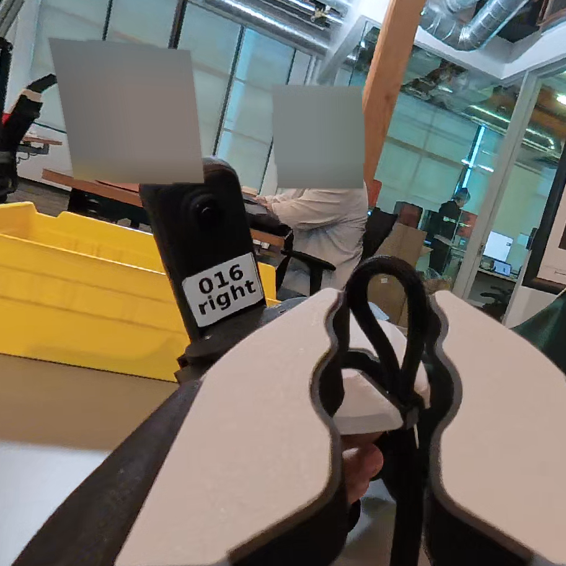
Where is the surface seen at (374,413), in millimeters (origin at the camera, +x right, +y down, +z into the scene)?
(29, 41, 149)

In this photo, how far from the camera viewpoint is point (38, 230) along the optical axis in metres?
0.648

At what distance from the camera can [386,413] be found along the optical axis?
0.484ft

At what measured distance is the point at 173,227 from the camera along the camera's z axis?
0.256m

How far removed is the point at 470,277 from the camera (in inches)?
159.73

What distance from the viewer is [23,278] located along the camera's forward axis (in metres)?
0.459

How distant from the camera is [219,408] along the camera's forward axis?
9.0 cm

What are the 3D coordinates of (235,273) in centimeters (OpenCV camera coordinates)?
(-2.1, -0.3, 27.9)

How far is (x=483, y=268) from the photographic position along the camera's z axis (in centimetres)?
440.0

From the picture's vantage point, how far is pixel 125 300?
0.469 metres

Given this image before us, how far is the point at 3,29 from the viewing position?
63.28 inches
